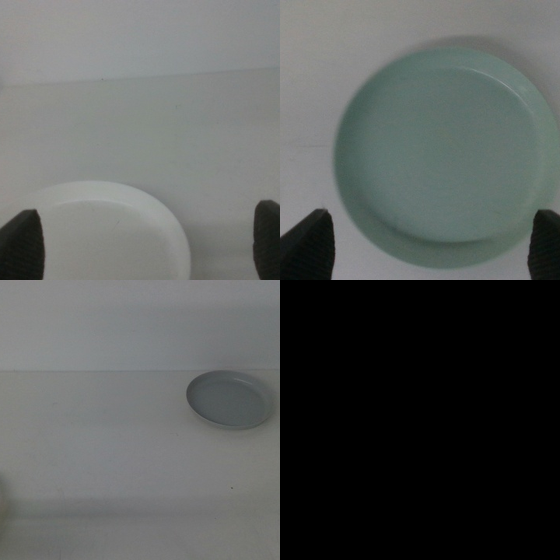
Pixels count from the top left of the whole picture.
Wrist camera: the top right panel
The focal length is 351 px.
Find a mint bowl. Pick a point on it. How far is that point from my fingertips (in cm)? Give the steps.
Where the fingertips would meet: pixel (431, 236), depth ≈ 11.9 cm
Mint bowl: pixel (445, 151), depth ≈ 29.8 cm
Forward = object depth − fingertip depth = 29.8 − 11.9 = 17.9 cm
Right of the fingertips ≈ 2.4 cm
Down from the fingertips ≈ -2.3 cm
Total distance = √(forward² + right² + down²) = √(17.9² + 2.4² + (-2.3)²) = 18.2 cm
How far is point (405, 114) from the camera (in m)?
0.308
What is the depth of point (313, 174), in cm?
30.3
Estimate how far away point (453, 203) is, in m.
0.289
